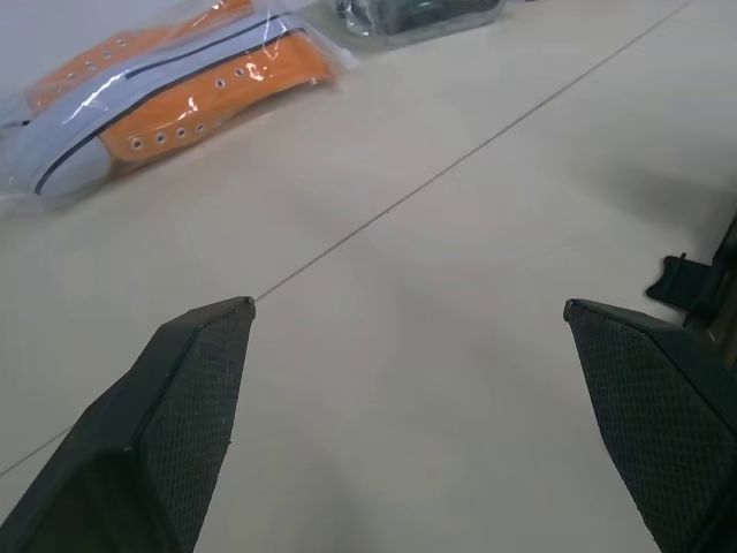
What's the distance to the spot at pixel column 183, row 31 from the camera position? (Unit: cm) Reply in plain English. I'd say 37.0 centimeters.
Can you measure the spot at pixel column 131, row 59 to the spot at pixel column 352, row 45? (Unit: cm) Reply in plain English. About 21.5 centimeters apart.
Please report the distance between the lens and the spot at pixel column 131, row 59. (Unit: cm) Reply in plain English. Close to 31.6 centimeters.
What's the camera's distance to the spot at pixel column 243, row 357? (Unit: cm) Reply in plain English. That's 9.4 centimeters.
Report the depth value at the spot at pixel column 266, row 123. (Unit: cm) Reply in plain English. 38.0 centimeters.
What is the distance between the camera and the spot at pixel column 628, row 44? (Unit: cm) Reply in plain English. Its depth is about 40.1 centimeters.
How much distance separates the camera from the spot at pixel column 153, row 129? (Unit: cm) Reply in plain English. About 32.3 centimeters.
